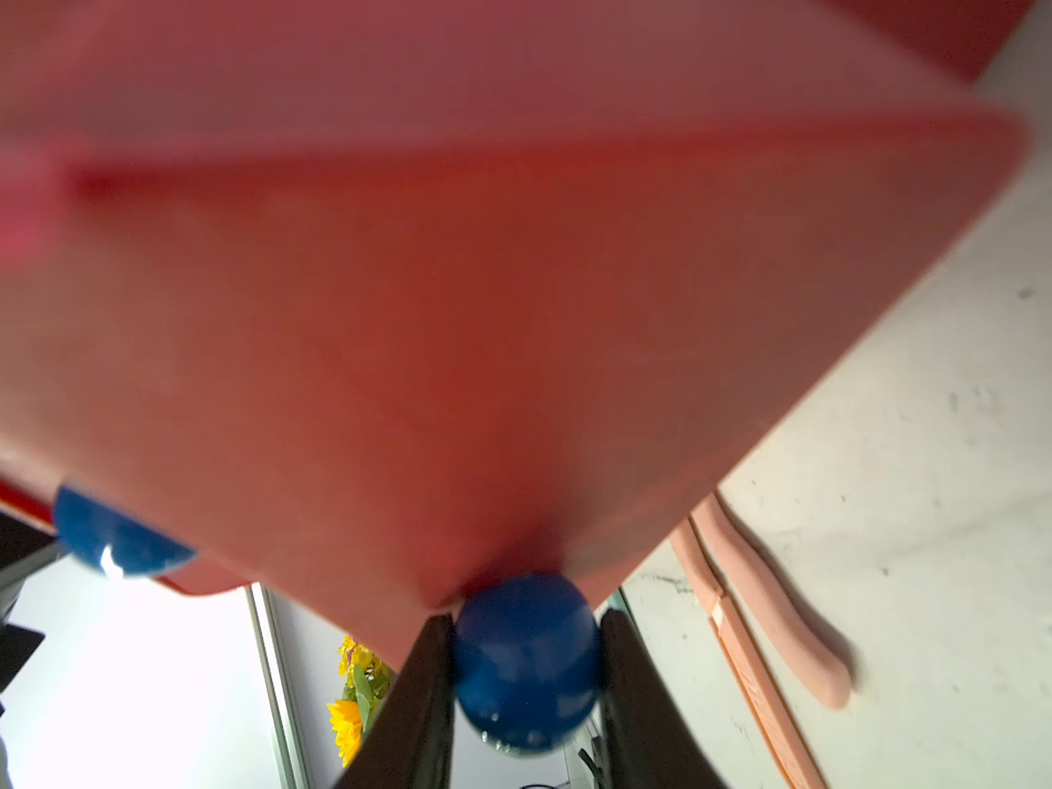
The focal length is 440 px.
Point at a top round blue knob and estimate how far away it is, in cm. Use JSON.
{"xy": [527, 634], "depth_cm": 7.9}
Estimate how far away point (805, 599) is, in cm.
16.5
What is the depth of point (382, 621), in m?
0.10
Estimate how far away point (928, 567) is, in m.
0.12
